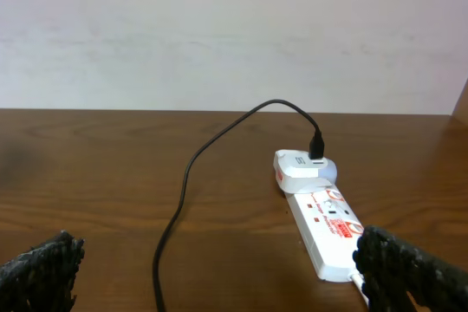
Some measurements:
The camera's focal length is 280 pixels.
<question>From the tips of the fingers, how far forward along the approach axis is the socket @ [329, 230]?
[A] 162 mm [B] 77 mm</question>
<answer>[A] 162 mm</answer>
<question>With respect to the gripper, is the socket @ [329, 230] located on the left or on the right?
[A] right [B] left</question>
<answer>[A] right</answer>
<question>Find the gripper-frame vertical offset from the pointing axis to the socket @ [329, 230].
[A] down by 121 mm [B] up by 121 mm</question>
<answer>[A] down by 121 mm</answer>
